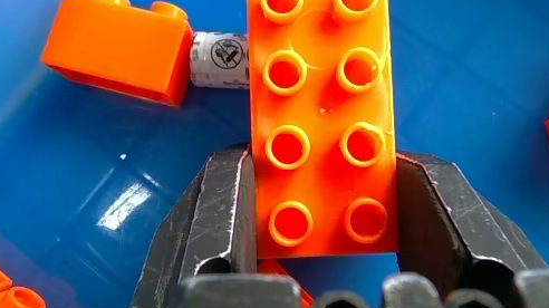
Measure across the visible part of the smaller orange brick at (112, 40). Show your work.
True size ≈ 3.5 cm
Endpoints: (53, 25), (189, 60)
Apparent size = √((189 - 53)² + (60 - 25)²) = 140 px
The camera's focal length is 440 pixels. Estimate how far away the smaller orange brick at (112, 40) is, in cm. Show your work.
Depth = focal length × true size / apparent size = 440 × 3.5 / 140 = 11.0 cm
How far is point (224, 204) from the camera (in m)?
0.071
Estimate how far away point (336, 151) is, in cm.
9.2
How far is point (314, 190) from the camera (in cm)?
9.1
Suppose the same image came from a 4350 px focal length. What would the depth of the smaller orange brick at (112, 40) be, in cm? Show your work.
Depth = focal length × true size / apparent size = 4350 × 3.5 / 140 = 108.8 cm
